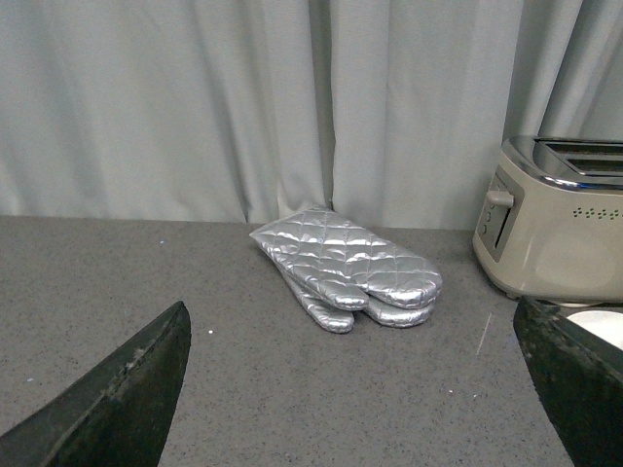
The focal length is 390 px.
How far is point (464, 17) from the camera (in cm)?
51.2
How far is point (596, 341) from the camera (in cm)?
7.8
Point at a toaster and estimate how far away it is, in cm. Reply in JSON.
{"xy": [548, 238], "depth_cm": 47.0}
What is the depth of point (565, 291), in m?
0.509
